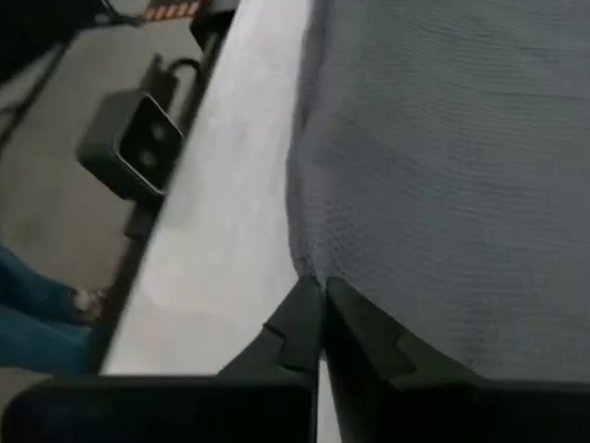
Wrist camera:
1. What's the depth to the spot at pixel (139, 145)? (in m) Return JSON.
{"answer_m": 0.204}
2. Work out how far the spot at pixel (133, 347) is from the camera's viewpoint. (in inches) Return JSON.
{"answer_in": 7.2}
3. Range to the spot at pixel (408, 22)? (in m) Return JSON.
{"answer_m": 0.215}
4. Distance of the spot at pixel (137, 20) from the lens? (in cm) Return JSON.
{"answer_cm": 194.1}
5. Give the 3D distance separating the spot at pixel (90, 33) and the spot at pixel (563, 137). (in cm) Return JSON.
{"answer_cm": 233.5}
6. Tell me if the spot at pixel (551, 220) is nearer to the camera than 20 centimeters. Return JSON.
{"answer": true}
